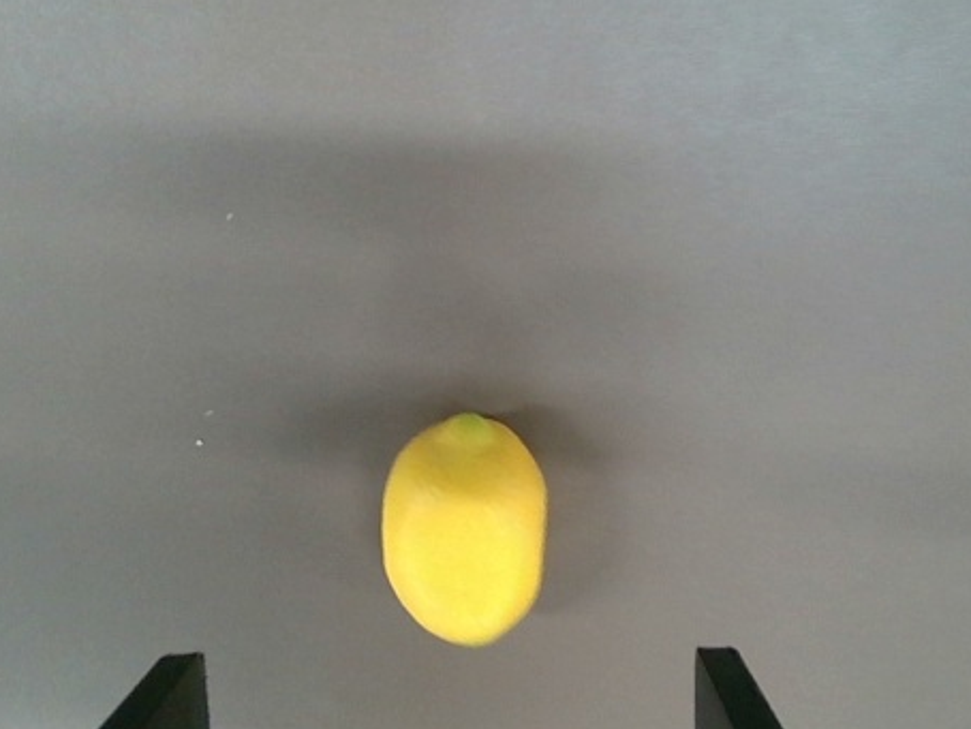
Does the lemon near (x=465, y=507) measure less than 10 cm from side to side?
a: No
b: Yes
b: Yes
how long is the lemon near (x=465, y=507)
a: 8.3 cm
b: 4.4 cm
a: 8.3 cm
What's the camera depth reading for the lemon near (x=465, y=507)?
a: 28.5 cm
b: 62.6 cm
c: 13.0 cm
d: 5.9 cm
a: 28.5 cm
